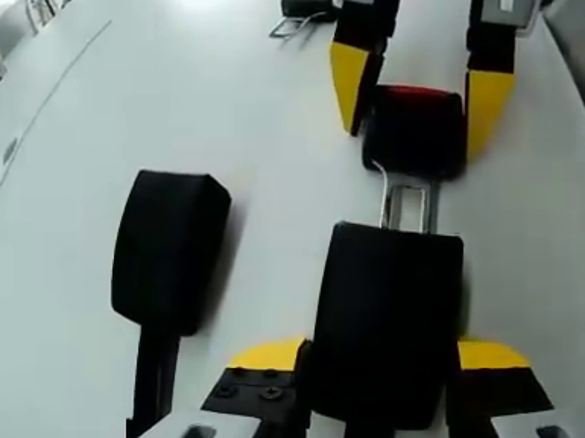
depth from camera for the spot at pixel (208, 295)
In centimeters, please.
Approximately 15.3cm
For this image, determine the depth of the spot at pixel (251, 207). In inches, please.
Approximately 6.6in
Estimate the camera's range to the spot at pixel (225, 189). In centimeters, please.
Approximately 16.2cm
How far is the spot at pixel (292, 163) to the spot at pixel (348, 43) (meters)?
Approximately 0.070m
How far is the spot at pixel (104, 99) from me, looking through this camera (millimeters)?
Approximately 256mm
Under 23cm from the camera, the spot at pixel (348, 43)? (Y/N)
Y
